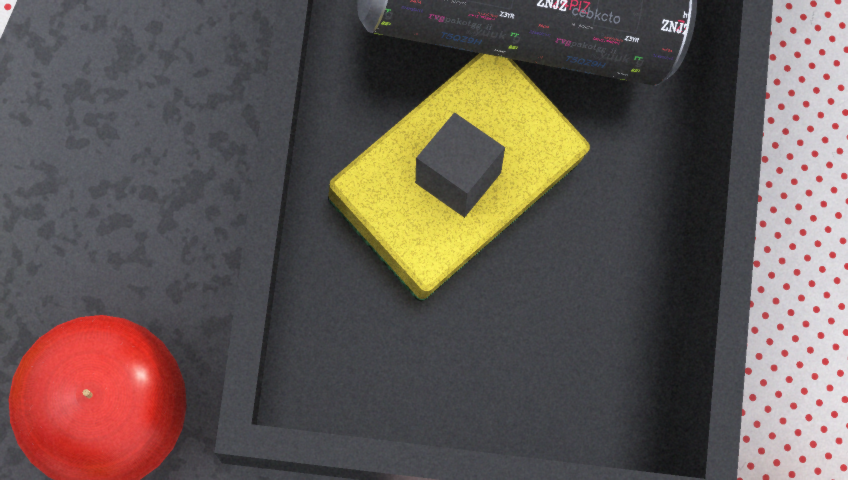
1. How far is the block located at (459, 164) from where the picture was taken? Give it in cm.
65.8 centimeters
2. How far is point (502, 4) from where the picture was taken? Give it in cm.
65.7 centimeters
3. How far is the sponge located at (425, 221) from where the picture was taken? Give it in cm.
68.3 centimeters
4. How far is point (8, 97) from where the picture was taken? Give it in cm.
71.3 centimeters
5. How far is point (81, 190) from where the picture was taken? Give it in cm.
70.8 centimeters
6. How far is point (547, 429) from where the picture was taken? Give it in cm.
70.2 centimeters
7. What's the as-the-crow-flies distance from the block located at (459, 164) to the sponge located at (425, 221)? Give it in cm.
3.6 centimeters
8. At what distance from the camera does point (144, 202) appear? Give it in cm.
70.9 centimeters
